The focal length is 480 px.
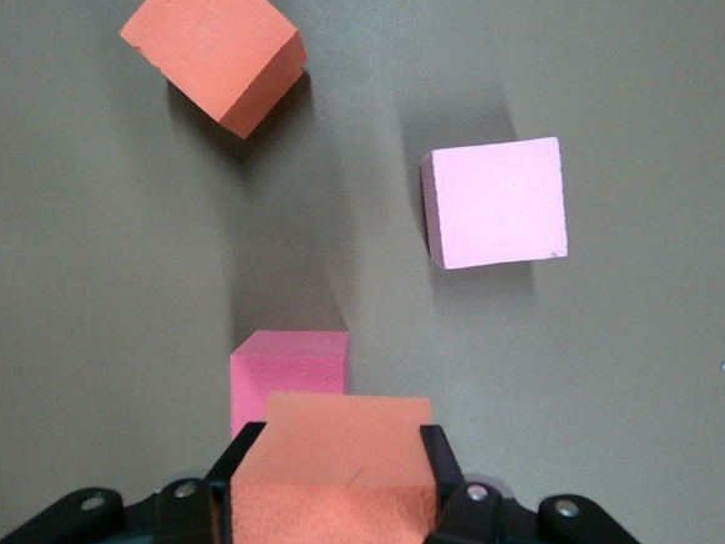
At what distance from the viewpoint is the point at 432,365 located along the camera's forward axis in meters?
0.309

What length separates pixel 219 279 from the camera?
30.4cm

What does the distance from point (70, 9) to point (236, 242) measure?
16.4 centimetres

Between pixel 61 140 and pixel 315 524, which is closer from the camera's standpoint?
pixel 315 524

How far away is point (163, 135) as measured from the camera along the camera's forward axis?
294 mm

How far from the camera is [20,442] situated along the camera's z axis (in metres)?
0.317

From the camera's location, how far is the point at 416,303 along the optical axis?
0.305m

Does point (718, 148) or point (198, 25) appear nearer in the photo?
point (198, 25)

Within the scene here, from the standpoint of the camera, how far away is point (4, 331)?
308 millimetres

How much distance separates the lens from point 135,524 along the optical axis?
0.357ft

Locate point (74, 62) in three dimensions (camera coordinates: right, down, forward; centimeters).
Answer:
(-17.0, -12.4, 29.0)

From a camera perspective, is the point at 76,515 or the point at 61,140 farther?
the point at 61,140

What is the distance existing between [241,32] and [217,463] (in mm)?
193

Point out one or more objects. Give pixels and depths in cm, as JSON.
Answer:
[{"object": "orange block", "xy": [335, 477], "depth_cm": 12.4}]

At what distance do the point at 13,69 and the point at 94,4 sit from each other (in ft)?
0.202

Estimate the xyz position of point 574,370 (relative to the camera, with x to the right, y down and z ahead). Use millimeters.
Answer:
(138, 64, 309)

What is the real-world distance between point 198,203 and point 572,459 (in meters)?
0.294

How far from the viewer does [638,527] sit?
0.321 metres
